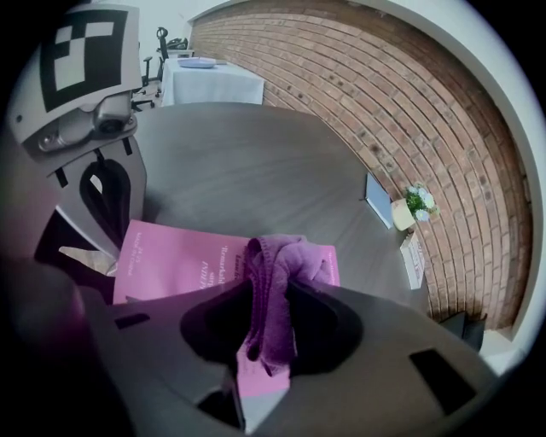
**Question:** Find the distance between the surface at [241, 144] and the surface at [210, 293]. Use centimetres. Return JSON.
**Answer:** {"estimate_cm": 25.2}

**Question:** How far into the scene is the surface at [281, 115], counting from the camera? Use centimetres. Return JSON.
**Answer:** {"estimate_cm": 37.9}

**Question:** Which has the larger depth value, the surface at [204, 218] or the surface at [239, 191]? Return JSON.
**Answer:** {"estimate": "surface at [239, 191]"}

**Question:** please estimate depth for the surface at [170, 215]
Use centimetres. Return JSON.
**Answer:** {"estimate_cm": 13.2}

